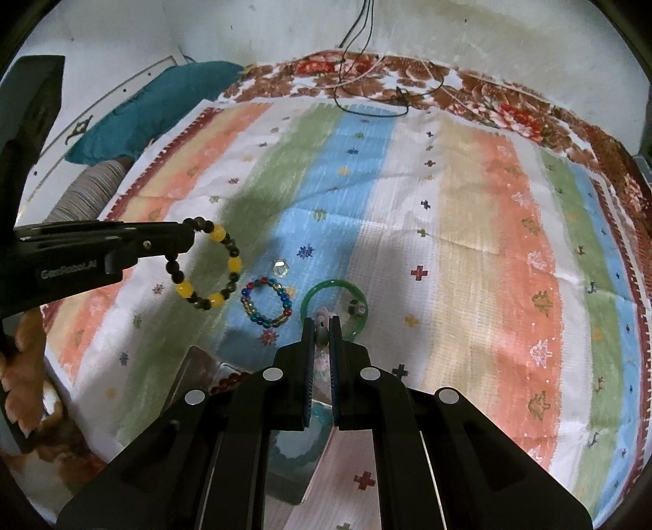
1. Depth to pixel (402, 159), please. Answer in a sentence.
The camera is 39.9 centimetres from pixel (402, 159).
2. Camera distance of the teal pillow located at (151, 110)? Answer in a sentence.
It's about 52.4 centimetres away.
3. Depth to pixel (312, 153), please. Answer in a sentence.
I'd estimate 42.9 centimetres.
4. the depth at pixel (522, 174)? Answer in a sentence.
I'd say 36.8 centimetres.
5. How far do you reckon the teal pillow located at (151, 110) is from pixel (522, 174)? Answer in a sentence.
I'd say 99.9 centimetres.
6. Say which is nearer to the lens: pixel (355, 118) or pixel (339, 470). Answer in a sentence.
Pixel (339, 470) is nearer the lens.
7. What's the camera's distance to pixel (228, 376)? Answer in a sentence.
It's 23.3 centimetres away.
